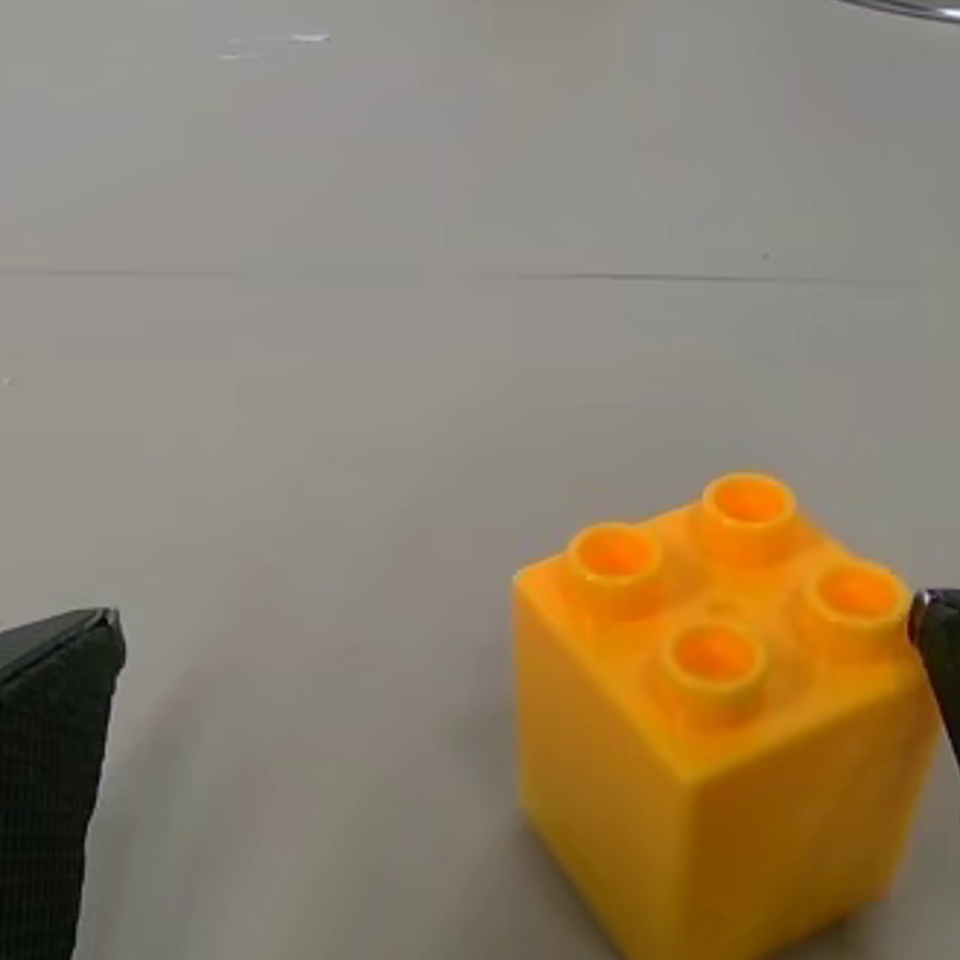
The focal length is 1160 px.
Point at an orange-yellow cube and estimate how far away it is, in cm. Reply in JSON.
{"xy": [730, 722], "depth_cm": 10.0}
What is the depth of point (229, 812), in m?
0.142
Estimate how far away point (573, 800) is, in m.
0.120
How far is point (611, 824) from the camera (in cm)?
11.4
